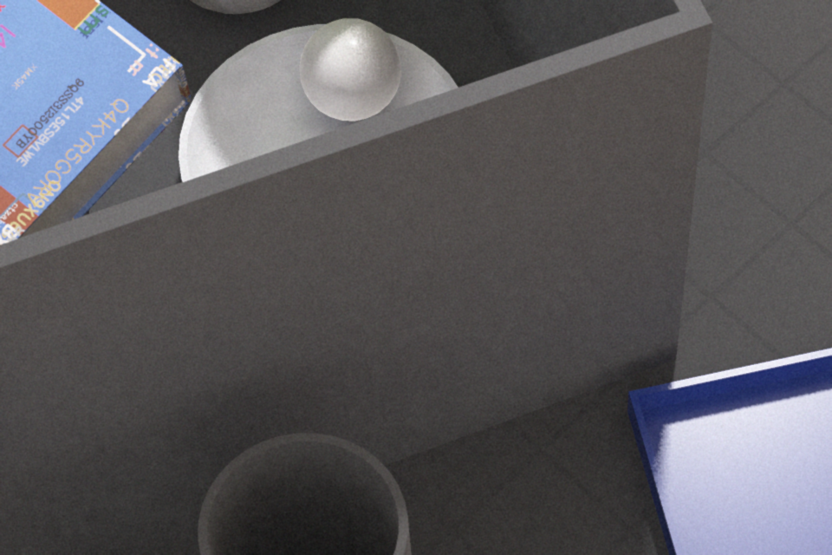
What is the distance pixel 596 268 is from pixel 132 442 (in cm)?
17.0

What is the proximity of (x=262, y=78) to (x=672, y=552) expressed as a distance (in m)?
0.255

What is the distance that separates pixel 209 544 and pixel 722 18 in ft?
1.144

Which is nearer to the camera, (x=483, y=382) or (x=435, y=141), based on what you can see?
(x=435, y=141)

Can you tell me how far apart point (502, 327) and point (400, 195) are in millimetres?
114

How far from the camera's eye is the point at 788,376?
39.38 inches

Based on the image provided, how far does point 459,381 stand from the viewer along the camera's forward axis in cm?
96.0

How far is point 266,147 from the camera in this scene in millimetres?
1056

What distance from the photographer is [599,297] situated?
94.5cm

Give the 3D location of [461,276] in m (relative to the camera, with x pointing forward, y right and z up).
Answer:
(0.895, 0.015, 0.000)

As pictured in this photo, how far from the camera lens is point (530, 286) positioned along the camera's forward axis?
919mm

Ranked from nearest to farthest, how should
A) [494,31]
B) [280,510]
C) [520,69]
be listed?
1. [520,69]
2. [280,510]
3. [494,31]

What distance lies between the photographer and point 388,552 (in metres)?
0.926

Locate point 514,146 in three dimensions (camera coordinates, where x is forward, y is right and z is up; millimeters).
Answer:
(838, 31, 41)

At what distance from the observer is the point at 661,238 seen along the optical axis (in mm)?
926

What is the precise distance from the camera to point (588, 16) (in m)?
0.933

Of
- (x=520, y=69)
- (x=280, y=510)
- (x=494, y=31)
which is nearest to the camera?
(x=520, y=69)

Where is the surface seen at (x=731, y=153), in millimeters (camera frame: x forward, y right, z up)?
(1056, 125, 49)

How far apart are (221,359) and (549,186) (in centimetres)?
12.2

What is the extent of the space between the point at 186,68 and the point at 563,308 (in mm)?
222

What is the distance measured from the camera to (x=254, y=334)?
2.872 feet

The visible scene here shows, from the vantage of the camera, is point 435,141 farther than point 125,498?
No
